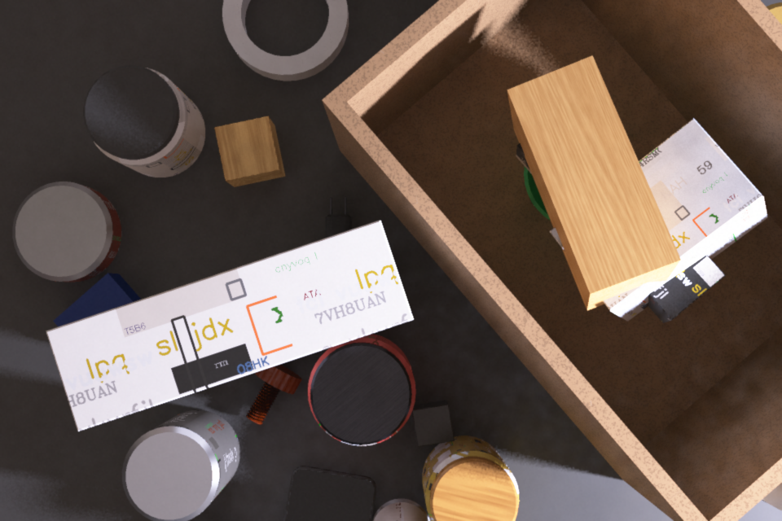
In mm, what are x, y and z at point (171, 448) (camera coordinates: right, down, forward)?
(-166, 143, 722)

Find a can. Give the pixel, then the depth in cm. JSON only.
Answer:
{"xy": [181, 466], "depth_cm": 72.1}

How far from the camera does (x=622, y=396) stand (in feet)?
2.72

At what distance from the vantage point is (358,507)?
0.82 m

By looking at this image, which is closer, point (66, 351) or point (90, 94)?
point (66, 351)

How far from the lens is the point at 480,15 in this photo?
70.4 centimetres

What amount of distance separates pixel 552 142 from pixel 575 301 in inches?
9.22

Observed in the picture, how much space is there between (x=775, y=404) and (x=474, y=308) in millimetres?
259

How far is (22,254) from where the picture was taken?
31.58 inches

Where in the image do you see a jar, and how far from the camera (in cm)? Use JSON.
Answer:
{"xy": [468, 483], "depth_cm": 72.4}

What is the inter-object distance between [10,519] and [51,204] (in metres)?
0.28

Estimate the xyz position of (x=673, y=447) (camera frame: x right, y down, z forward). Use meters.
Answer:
(0.229, 0.152, 0.773)

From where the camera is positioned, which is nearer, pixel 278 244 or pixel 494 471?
pixel 494 471

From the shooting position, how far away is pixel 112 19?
844mm

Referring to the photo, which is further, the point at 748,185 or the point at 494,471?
the point at 494,471

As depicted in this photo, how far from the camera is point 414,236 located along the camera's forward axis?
83.2cm

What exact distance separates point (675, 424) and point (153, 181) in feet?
1.64

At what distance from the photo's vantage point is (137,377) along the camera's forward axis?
503mm

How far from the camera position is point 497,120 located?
83.8 cm
